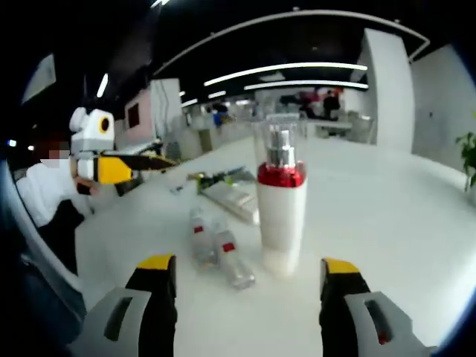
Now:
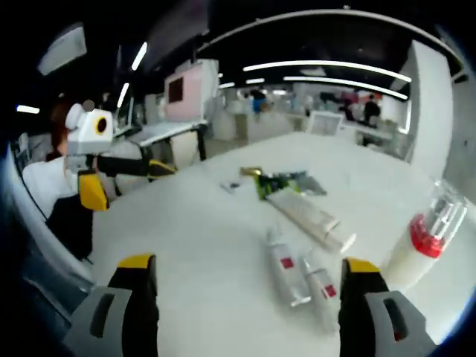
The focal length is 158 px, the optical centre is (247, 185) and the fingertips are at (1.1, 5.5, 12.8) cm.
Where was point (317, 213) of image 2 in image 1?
[235, 194]
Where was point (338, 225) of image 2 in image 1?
[252, 200]
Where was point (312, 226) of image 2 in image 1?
[230, 204]
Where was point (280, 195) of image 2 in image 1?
[211, 188]
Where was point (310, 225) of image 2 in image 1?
[229, 204]
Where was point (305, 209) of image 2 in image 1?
[226, 193]
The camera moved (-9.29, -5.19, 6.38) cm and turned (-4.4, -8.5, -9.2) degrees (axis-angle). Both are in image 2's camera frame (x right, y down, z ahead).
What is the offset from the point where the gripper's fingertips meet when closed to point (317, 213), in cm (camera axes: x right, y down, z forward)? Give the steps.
Match in image 1: (235, 194)
Lens distortion: too large to triangulate
Depth ~ 24.2 cm
Right of the camera ~ 11.5 cm
Down from the camera ~ 4.5 cm
From the fingertips = (right, down, depth) - fingertips = (11.5, 4.5, 24.2) - (1.1, 5.5, 12.8) = (10.4, -1.0, 11.4) cm
If I closed now, would that point be between the fingertips? no
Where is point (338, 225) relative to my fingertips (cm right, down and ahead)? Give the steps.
Match in image 1: (252, 200)
Lens distortion: too large to triangulate
Depth ~ 20.6 cm
Right of the camera ~ 13.8 cm
Down from the camera ~ 6.1 cm
From the fingertips = (right, down, depth) - fingertips = (13.8, 6.1, 20.6) - (1.1, 5.5, 12.8) = (12.7, 0.6, 7.8) cm
If I closed now, would that point be between the fingertips? no
